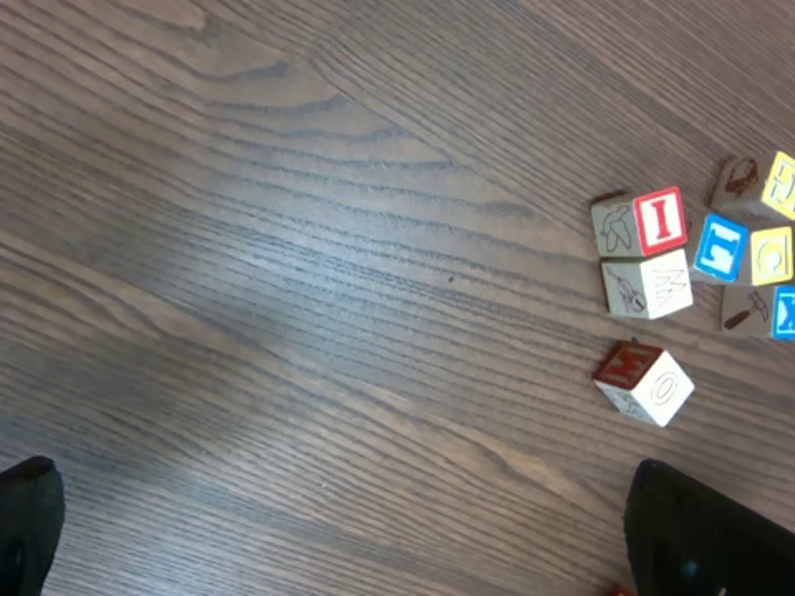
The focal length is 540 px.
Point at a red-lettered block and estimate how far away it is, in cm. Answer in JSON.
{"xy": [641, 379], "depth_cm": 27.4}
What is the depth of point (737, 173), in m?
0.31
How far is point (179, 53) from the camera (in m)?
0.23
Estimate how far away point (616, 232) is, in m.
0.28
